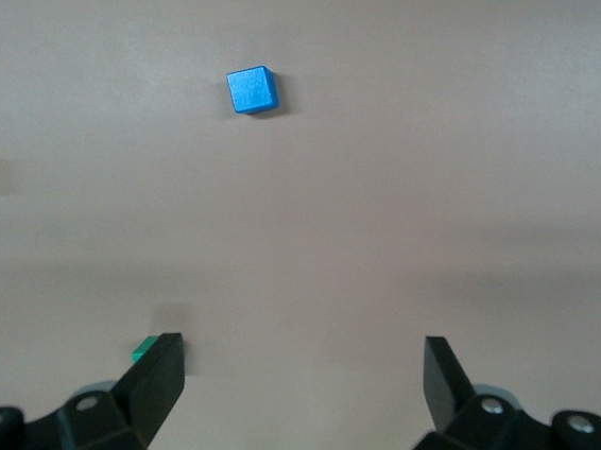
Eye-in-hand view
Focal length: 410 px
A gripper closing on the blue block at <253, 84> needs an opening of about 5.4 centimetres.
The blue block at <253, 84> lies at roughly 50.5 centimetres from the camera.
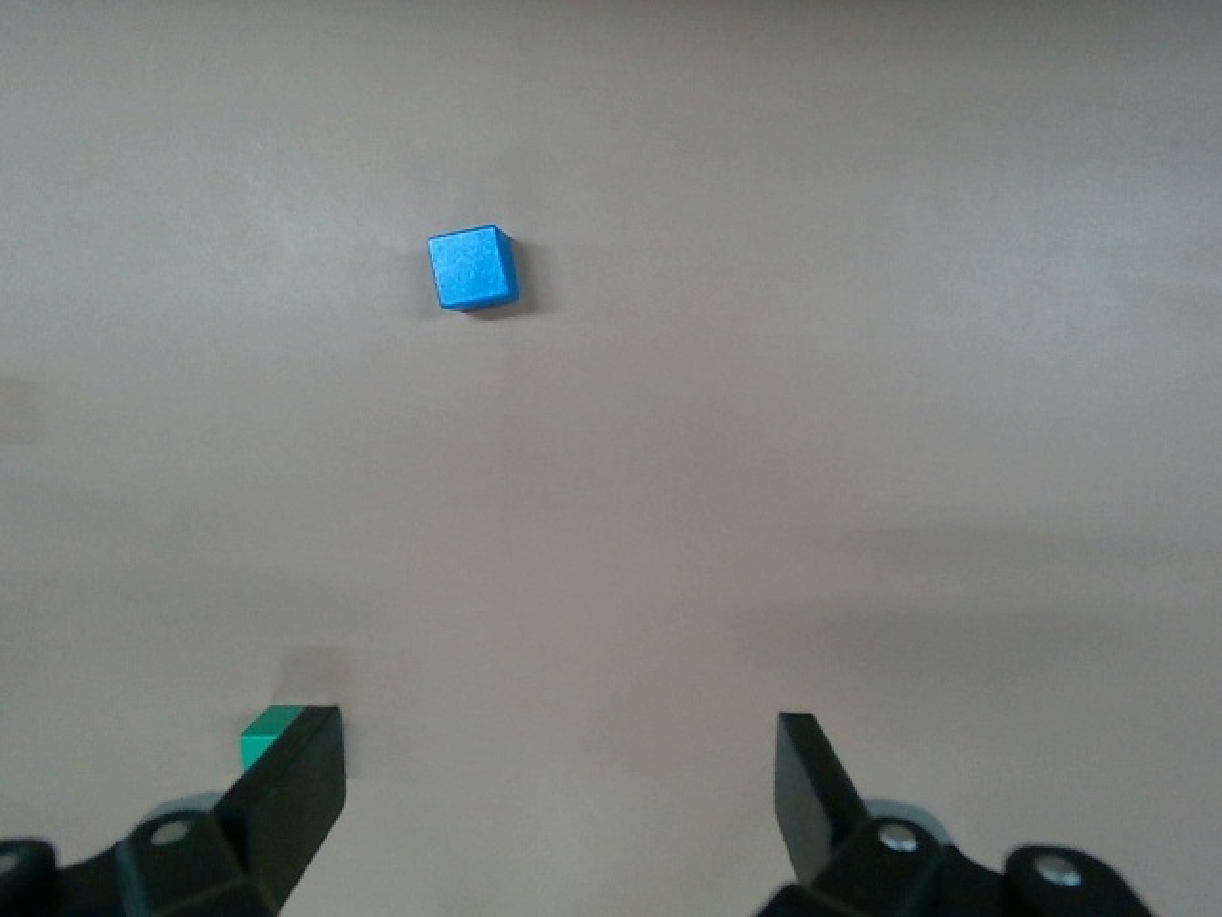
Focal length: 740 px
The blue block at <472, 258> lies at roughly 50.6 centimetres from the camera.
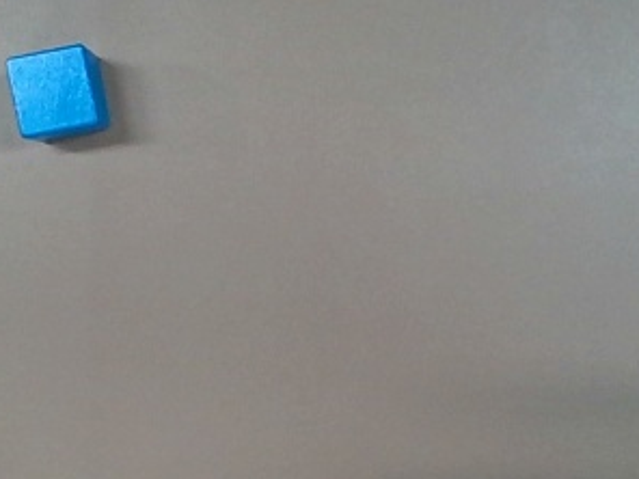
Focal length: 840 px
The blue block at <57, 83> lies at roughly 50.5 centimetres from the camera.
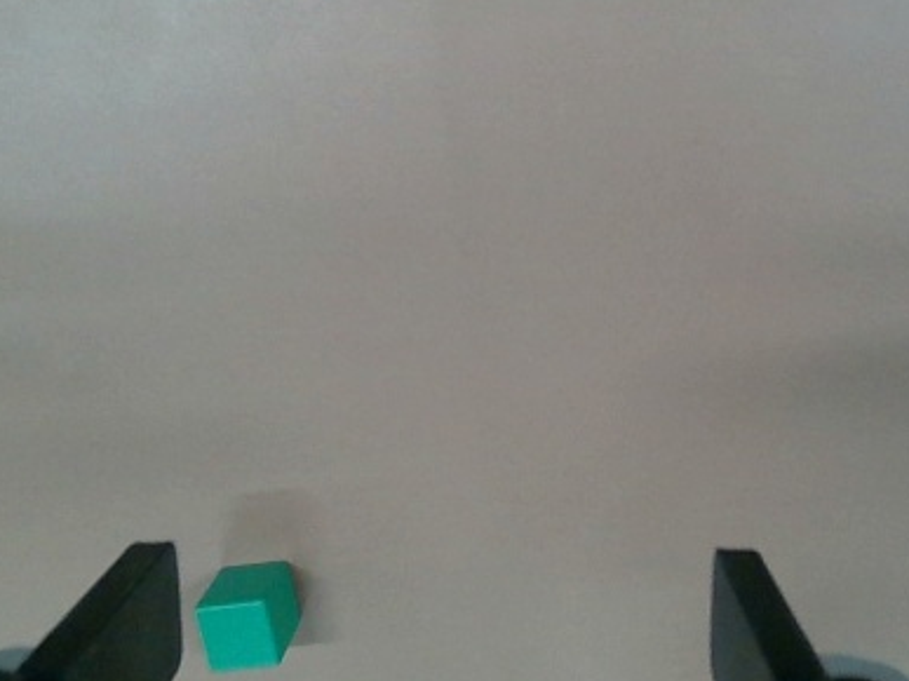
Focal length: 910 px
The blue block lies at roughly 58.2 centimetres from the camera.
